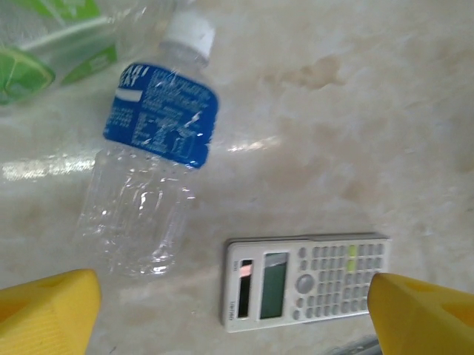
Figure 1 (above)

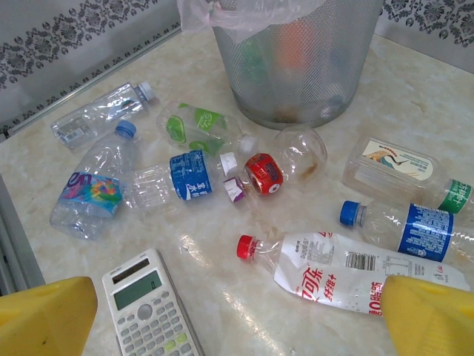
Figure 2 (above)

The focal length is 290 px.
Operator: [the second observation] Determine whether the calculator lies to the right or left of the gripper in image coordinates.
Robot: left
